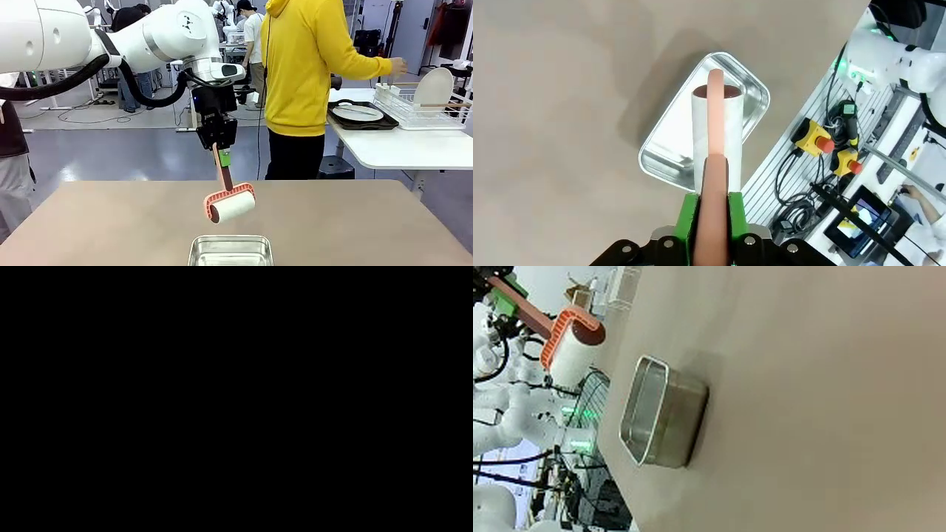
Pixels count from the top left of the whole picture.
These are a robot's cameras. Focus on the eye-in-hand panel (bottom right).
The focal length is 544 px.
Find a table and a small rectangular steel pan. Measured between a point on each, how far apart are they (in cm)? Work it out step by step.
Table: pixel (898, 326), depth ≈ 33.6 cm
Small rectangular steel pan: pixel (666, 414), depth ≈ 61.6 cm
Difference across the image ≈ 16.1 cm
Depth difference = 61.6 - 33.6 = 28.0 cm
Distance = √(difference across the image² + depth difference²) = √(16.1² + 28.0²) = 32.3 cm
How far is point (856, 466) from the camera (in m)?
0.348
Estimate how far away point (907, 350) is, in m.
0.324
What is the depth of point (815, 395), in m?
0.419
